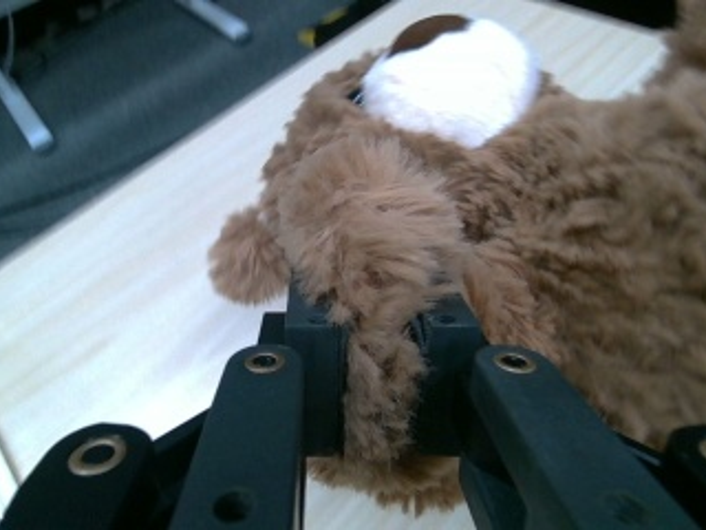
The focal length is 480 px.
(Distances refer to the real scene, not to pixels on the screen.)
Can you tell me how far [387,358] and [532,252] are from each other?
58 mm

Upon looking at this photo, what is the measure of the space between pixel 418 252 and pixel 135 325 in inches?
9.54

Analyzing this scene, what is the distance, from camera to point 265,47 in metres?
1.630

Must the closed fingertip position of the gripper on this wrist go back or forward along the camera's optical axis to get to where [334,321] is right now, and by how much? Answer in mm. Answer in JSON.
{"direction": "back", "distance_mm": 27}

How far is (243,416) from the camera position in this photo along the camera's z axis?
0.062 metres

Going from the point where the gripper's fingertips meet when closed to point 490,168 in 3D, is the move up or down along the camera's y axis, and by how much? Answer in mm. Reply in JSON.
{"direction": "up", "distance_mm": 34}

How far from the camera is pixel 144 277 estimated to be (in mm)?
305

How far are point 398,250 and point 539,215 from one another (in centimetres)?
5.2

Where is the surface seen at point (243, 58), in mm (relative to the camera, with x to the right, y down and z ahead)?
(-373, -701, 1602)

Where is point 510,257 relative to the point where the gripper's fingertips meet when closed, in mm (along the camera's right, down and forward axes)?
(38, -10, 11)

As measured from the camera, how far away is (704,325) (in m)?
0.109

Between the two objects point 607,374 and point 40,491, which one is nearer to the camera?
point 40,491

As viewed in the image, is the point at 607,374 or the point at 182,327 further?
the point at 182,327

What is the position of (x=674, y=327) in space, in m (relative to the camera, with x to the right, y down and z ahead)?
(0.073, 0.014, 0.113)

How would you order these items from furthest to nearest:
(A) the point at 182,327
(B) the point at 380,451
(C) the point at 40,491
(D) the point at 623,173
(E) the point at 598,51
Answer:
(E) the point at 598,51 → (A) the point at 182,327 → (D) the point at 623,173 → (B) the point at 380,451 → (C) the point at 40,491

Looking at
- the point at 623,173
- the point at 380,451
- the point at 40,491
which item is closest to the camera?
the point at 40,491

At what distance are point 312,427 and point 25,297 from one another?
30.6 cm

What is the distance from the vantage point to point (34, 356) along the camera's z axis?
0.913ft

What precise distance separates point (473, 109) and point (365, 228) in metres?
0.067

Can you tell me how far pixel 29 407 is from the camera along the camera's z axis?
0.850 ft

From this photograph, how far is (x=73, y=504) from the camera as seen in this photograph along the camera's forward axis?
5.0 cm

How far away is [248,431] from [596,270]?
95 mm

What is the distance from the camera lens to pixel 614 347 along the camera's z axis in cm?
12.1

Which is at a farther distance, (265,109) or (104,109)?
(104,109)

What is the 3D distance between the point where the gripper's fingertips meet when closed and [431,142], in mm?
53

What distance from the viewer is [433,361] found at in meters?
0.085

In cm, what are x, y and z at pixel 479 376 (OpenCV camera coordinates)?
(1.9, 1.7, 7.5)
